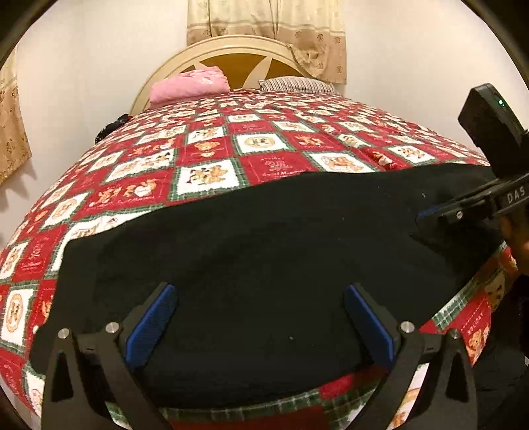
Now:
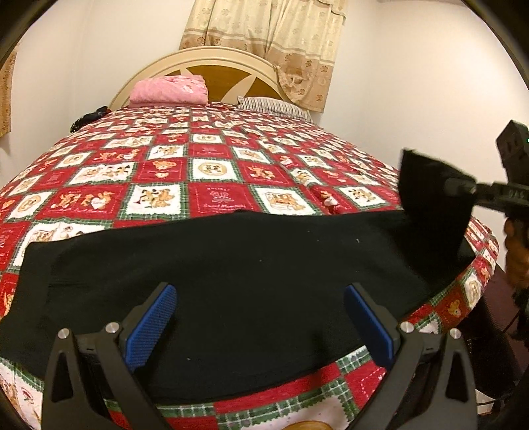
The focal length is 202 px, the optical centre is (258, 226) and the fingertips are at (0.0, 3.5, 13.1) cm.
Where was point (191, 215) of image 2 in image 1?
[252, 184]
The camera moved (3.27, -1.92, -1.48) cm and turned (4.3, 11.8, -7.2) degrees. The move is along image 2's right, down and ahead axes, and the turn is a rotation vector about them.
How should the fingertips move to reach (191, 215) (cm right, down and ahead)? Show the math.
In image 1: (252, 184)
Lens distortion: too large to triangulate
Depth: about 23.3 cm
Right of the camera: about -7.9 cm
Down from the camera: about -1.4 cm
Offset = (right, down, depth) - fingertips = (-7.9, -1.4, 23.3) - (0.0, 3.5, 13.1) = (-7.9, -4.9, 10.2) cm
Is that point where the fingertips would close? no
